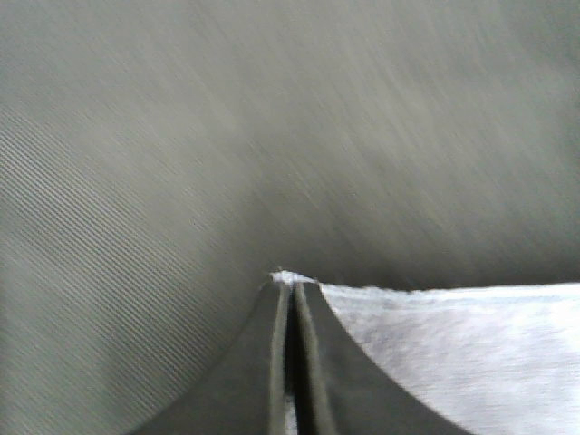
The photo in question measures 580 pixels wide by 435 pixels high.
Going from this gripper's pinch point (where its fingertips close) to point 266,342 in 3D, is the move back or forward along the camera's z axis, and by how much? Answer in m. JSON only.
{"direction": "back", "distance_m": 0.035}

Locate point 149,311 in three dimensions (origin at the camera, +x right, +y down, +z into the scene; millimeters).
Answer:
(-62, 51, 202)

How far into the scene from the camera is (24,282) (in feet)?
0.667

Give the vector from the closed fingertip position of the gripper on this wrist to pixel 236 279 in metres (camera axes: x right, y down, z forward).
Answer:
(-0.024, 0.007, 0.088)

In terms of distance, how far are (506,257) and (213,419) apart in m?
0.196

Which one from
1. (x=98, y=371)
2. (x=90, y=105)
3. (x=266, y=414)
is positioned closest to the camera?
(x=266, y=414)

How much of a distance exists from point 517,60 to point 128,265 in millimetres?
244

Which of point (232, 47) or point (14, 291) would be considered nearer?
point (14, 291)

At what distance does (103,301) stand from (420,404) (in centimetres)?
17.0

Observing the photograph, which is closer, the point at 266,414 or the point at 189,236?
the point at 266,414

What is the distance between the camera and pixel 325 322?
94mm

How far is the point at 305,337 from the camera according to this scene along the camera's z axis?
89 millimetres

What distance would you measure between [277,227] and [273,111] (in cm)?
6.6

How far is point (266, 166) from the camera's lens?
233 millimetres

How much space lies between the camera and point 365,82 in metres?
0.253

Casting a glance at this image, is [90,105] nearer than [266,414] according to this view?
No

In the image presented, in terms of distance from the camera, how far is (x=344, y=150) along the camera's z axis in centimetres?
23.9

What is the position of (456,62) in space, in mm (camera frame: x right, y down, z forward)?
(98, -78, 262)

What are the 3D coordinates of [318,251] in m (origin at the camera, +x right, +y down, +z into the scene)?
(0.015, 0.026, 0.215)

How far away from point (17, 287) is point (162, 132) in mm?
98

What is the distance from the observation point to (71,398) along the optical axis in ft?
0.608

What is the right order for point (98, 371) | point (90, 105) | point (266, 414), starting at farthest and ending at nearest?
point (90, 105) → point (98, 371) → point (266, 414)

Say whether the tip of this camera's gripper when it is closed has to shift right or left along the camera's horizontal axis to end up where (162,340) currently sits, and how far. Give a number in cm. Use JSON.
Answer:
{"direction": "left", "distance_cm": 5.5}

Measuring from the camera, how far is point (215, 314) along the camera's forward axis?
20.3 cm

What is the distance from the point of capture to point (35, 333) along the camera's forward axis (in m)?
0.196

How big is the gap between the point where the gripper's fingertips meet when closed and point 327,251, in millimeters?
96
